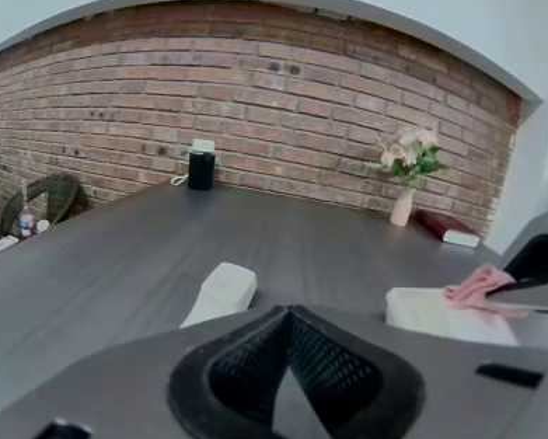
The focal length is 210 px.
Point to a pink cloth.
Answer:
(480, 289)

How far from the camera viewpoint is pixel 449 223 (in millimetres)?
604

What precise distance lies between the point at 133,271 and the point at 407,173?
0.689 metres

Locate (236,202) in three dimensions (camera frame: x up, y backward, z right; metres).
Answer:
(0.048, -0.603, -0.109)

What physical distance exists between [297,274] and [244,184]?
0.511 metres

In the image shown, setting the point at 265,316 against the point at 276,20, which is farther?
the point at 276,20

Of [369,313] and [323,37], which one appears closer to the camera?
[369,313]

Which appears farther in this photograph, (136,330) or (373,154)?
(373,154)

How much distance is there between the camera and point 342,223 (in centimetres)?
58.1

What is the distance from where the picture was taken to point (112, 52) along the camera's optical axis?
614 mm

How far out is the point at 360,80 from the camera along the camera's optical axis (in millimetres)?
606

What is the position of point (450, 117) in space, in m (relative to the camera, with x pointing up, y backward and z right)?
(0.387, -0.607, 0.688)

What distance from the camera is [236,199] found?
625 mm

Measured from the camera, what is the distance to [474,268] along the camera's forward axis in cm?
40.8

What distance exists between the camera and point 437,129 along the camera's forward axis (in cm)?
63.2

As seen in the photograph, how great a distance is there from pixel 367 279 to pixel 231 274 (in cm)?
23.6

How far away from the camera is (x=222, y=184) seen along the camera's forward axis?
76.5cm

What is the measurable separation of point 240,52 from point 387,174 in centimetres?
69.9
